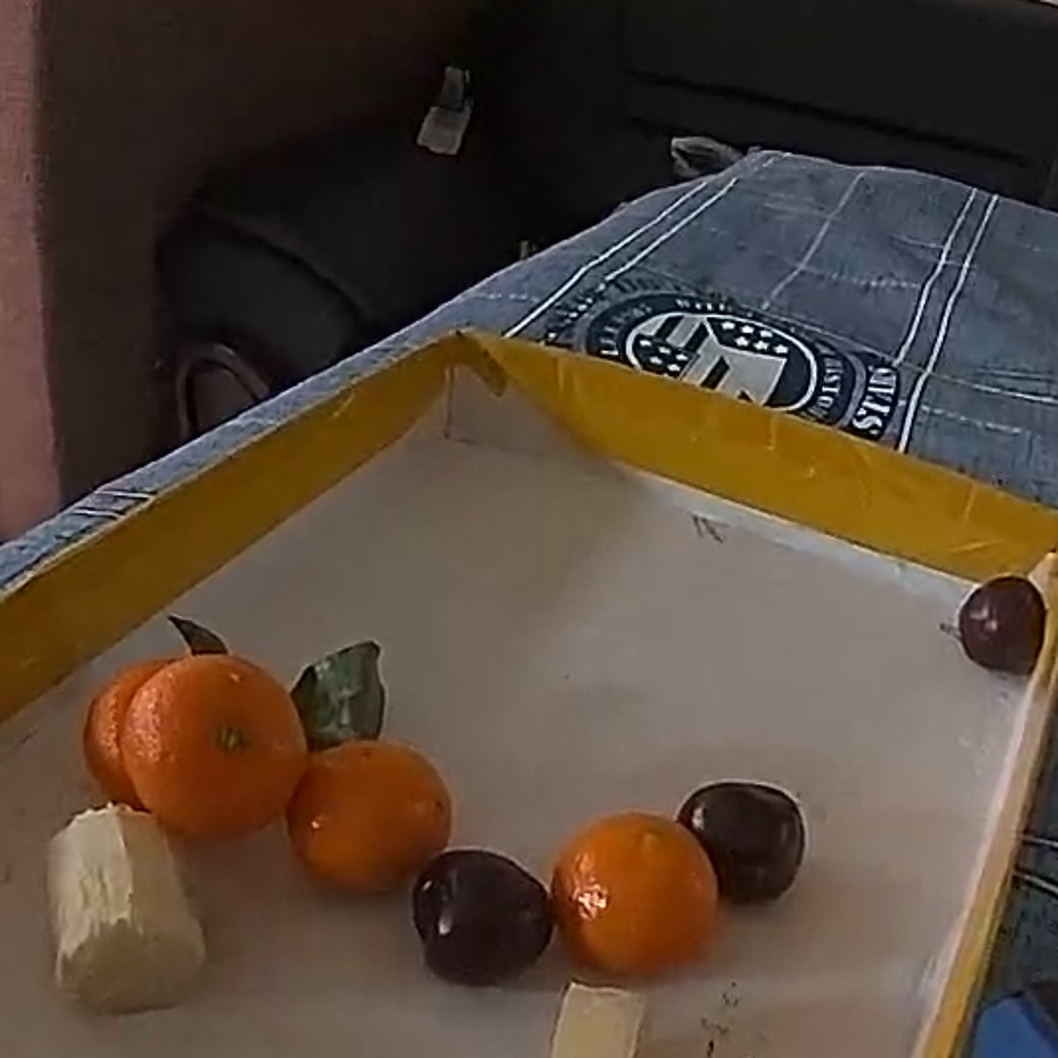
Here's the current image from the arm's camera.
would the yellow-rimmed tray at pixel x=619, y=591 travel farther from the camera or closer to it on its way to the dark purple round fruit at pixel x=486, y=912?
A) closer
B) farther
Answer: A
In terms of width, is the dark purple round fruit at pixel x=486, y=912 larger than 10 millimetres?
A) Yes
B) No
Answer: A
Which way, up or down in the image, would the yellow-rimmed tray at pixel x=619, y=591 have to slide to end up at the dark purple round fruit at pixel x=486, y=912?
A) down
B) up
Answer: A
